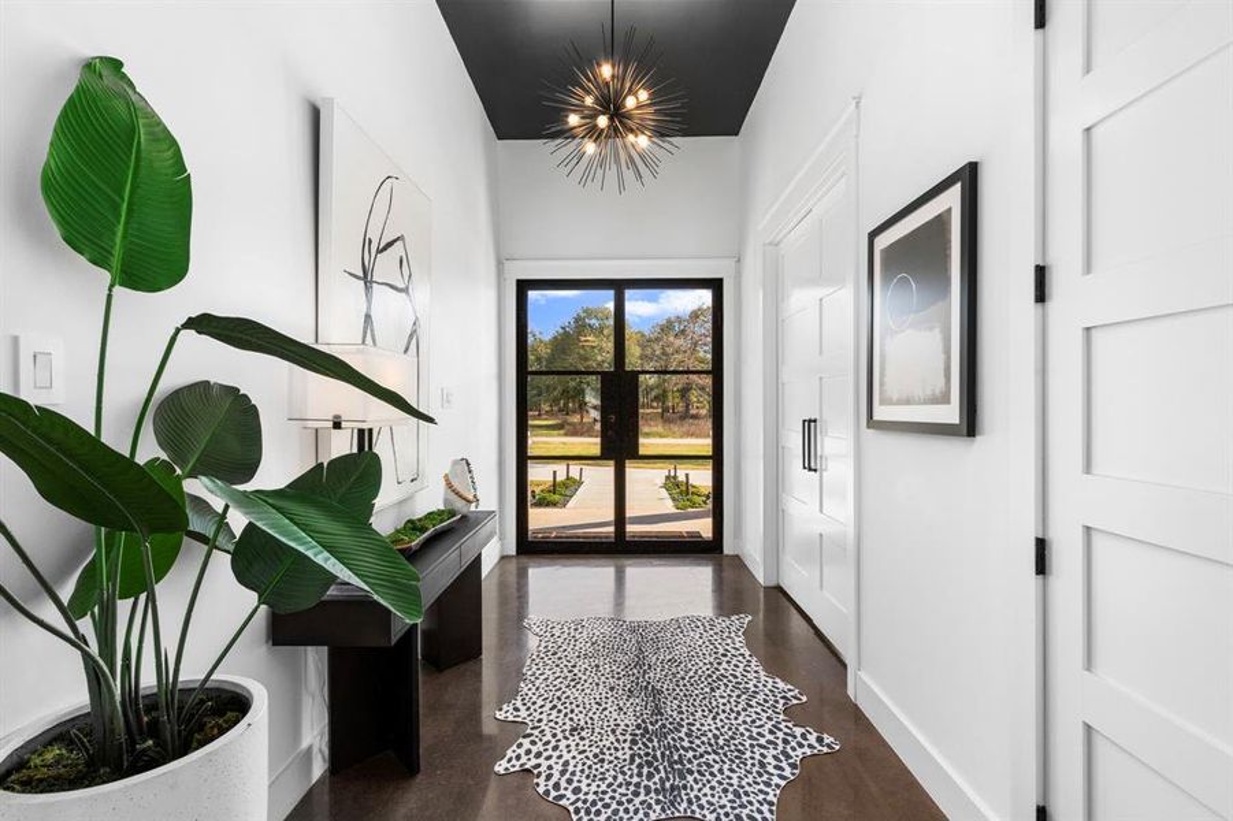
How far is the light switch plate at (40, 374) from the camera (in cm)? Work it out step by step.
Endpoints: (37, 335), (40, 404)
True span ≈ 12.4 cm
Span in the image = √((40 - 37)² + (404 - 335)²) = 69 px
Focal length ≈ 610 px
Depth = focal length × true span / span in the image = 610 × 12.4 / 69 = 109.6 cm
